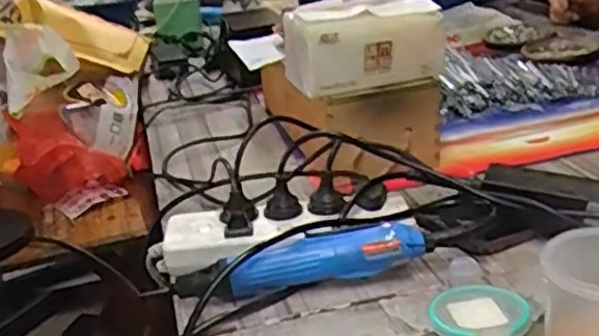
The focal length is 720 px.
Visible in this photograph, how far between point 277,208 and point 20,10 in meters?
0.56

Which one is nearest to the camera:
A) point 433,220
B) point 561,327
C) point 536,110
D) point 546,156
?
point 561,327

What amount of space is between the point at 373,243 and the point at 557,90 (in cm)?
44.9

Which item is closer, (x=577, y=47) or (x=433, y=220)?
(x=433, y=220)

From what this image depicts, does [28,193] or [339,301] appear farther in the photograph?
[28,193]

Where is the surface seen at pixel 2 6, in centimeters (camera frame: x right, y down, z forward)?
(-40.4, -22.0, 97.6)

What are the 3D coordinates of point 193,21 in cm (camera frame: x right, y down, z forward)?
(-18.5, -25.5, 125.8)

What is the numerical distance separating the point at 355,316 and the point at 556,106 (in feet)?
1.56

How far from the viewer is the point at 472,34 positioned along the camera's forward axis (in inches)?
48.32

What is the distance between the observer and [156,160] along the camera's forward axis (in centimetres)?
87.0

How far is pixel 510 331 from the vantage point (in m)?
0.50

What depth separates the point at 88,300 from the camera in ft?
5.47

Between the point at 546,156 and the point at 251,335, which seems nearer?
the point at 251,335

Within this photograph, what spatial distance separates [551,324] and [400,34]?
35.5cm

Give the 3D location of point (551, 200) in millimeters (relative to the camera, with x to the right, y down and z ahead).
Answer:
(210, 28, 609)

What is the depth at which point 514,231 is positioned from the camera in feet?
2.01

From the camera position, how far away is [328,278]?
0.58 m

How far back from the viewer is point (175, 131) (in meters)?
0.96

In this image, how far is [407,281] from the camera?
595 mm

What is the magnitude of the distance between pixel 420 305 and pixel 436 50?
0.30 m

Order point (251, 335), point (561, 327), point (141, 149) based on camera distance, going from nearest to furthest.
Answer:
point (561, 327) → point (251, 335) → point (141, 149)

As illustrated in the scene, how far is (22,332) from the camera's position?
5.361ft

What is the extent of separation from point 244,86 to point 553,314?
0.68m
